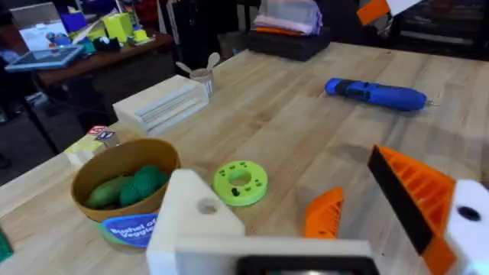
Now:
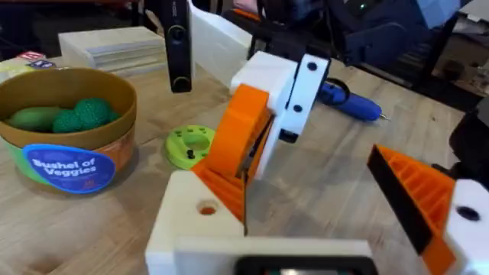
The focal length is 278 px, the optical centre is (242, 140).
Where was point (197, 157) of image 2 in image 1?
[241, 193]
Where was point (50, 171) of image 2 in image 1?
[124, 235]
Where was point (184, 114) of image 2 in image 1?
[226, 150]
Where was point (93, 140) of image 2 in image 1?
[151, 205]
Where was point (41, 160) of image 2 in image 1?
[116, 229]
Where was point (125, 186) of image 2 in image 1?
hidden
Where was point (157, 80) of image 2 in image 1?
[198, 122]
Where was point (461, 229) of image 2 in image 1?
on the gripper
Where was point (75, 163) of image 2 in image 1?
[141, 225]
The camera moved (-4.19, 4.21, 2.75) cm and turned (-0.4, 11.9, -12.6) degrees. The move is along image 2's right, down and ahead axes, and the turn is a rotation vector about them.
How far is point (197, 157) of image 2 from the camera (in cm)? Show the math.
In image 1: (241, 193)
Lens distortion: small
Without the rotation = (241, 193) rotated by (0.4, -11.9, 12.6) degrees = (171, 184)
Shift in y = 184 - 157 = 27 px
Pixels from centre = 184 - 140 = 44 px
Depth = (focal length * move down - pixels from centre * move ahead) / shift = (278 * 4.21 - 44 * 2.75) / 27 = (1170.38 - 121) / 27 = 1049.38 / 27 = 38.9 cm
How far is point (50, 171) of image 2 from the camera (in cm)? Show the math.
In image 1: (124, 235)
Lens distortion: small
Without the rotation = (124, 235) rotated by (0.4, -11.9, 12.6) degrees = (28, 207)
Shift in y = 207 - 171 = 36 px
Pixels from centre = 207 - 140 = 67 px
Depth = (focal length * move down - pixels from centre * move ahead) / shift = (278 * 4.21 - 67 * 2.75) / 36 = (1170.38 - 184.25) / 36 = 986.13 / 36 = 27.4 cm
